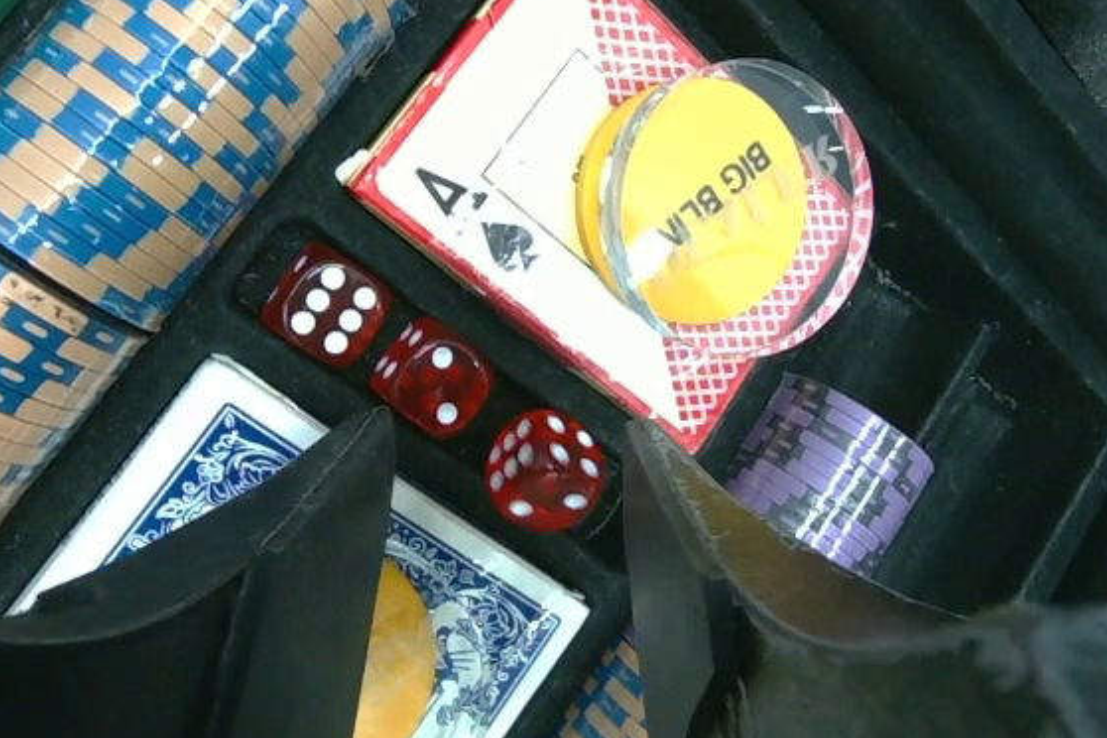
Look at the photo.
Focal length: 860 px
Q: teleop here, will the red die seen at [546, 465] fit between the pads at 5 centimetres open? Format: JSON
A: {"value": true}
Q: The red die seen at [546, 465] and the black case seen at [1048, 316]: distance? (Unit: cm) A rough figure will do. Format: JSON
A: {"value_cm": 12}
